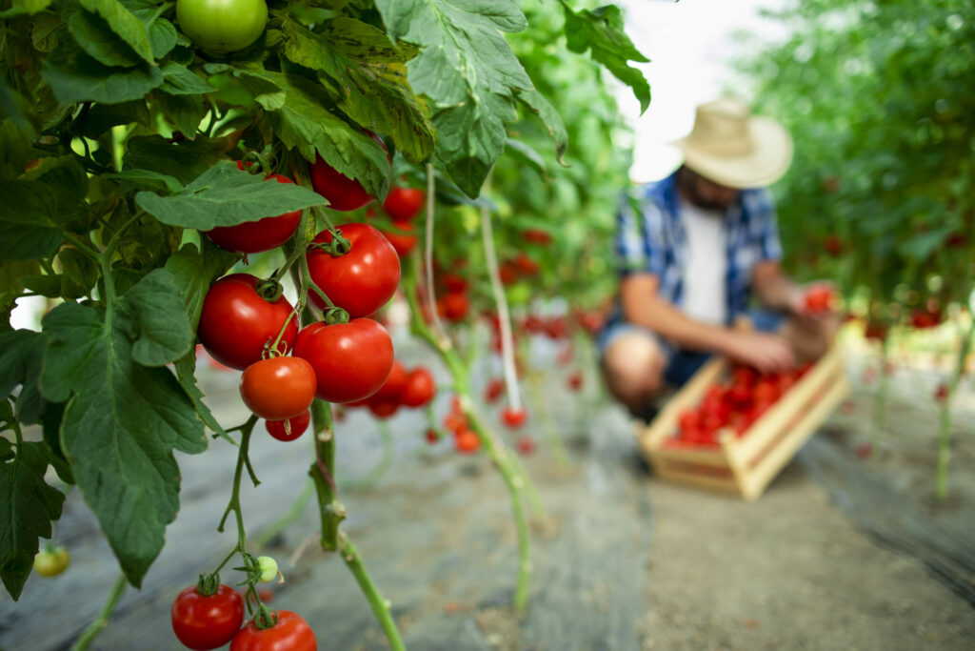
Q1. The wooden crate is how far from the camera?
A1. 1470 mm.

Q2. whats closer to the camera the denim shorts or the green leaf near column 120, row 425
A2. The green leaf.

Q3. Say the depth of the straw hat.
A3. 1816 mm.

Q4. What's the camera's distance to the man?
A4. 1950 mm.

Q5. What distance is the red tomato near column 348, row 358 from the camera at?
A5. 561 mm.

